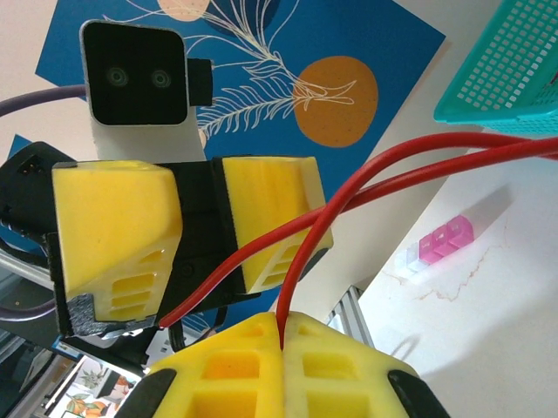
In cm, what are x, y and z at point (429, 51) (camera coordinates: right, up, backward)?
(26.7, 27.7, -59.7)

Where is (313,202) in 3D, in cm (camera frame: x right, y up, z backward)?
(1.0, 0.2, -9.5)

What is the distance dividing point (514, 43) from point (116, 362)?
71.0 centimetres

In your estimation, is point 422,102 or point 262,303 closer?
point 422,102

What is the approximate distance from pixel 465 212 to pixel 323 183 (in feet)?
0.829

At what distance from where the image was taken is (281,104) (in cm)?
62.8

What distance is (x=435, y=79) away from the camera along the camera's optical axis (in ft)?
2.001

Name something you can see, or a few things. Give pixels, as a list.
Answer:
- red cable (411, 176)

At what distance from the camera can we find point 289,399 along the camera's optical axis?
5.6 cm

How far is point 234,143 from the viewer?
2.134 ft

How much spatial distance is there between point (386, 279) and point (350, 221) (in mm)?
135

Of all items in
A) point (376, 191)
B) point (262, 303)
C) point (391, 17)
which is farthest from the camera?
point (262, 303)

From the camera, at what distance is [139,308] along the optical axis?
105mm

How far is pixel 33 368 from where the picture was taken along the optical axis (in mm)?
3073

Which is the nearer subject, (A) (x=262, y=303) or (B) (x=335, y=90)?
(B) (x=335, y=90)

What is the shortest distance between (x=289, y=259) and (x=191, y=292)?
5.6 centimetres

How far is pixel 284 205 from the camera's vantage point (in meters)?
0.101

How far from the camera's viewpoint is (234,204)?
139mm
